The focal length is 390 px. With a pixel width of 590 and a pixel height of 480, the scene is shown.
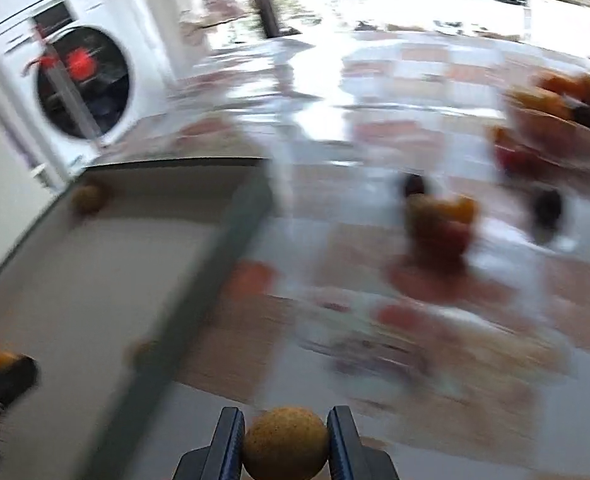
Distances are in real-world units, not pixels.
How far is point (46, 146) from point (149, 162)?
4.083 ft

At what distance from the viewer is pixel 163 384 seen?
0.597 ft

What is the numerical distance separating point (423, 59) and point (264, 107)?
211mm

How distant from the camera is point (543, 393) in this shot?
14.3 centimetres

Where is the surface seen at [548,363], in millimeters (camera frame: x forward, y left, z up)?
(153, -124, -53)

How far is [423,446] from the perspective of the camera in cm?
14.1

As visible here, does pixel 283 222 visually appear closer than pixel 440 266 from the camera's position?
No

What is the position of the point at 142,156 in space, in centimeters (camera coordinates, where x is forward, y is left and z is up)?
(39.6, 16.3, 9.7)

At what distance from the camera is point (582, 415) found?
12.9 centimetres

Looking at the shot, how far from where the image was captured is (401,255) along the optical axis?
21.9cm

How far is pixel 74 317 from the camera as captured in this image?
0.782ft

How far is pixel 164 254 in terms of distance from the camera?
262 millimetres

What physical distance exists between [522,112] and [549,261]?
0.388 ft

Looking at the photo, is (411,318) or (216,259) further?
(216,259)

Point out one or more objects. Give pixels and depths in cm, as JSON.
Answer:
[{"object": "speckled tan round fruit", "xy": [286, 445], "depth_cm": 9.1}]

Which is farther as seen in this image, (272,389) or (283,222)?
(283,222)

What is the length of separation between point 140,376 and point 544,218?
247mm

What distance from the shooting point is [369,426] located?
153mm
